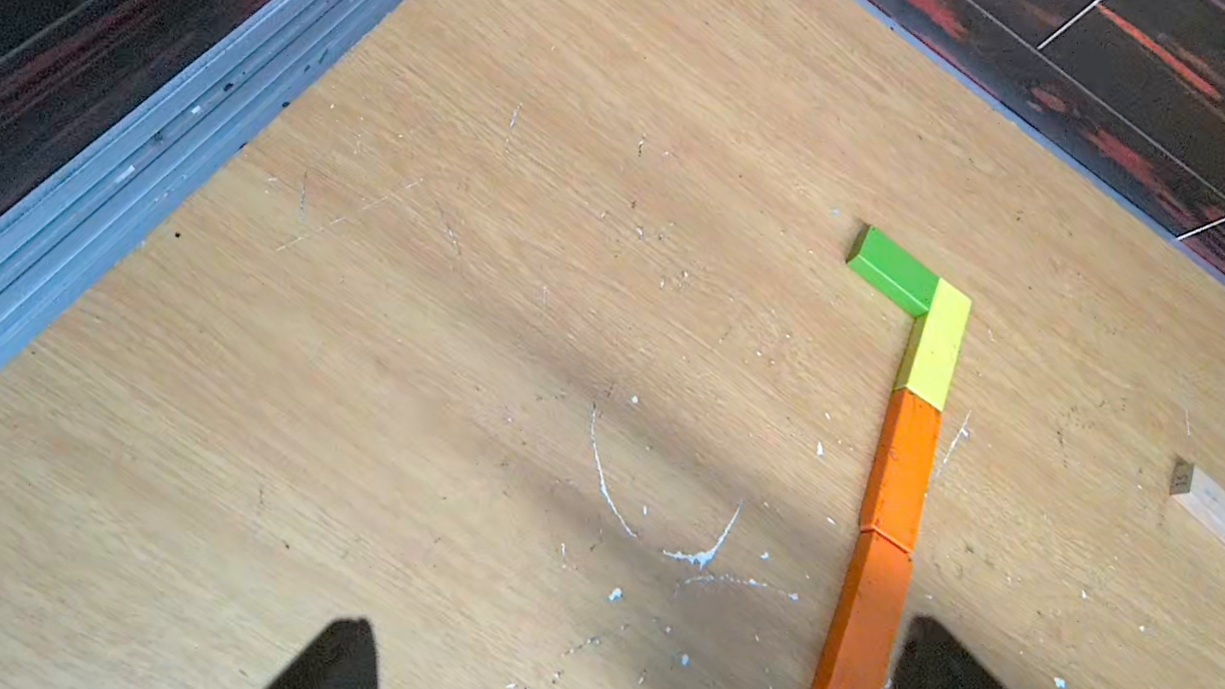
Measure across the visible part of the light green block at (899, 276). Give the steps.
True size ~ 6.4 cm
Edge pixels: (857, 244), (932, 302)
Size in the image = sqrt((932 - 857)**2 + (302 - 244)**2) = 95 px
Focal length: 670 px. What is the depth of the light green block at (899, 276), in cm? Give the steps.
Depth = focal length * true size / size in the image = 670 * 6.4 / 95 = 45.1 cm
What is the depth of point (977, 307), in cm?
49.4
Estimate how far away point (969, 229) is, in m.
0.522
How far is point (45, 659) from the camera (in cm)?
26.0
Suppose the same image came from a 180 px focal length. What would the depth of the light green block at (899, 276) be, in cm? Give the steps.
Depth = focal length * true size / size in the image = 180 * 6.4 / 95 = 12.1 cm
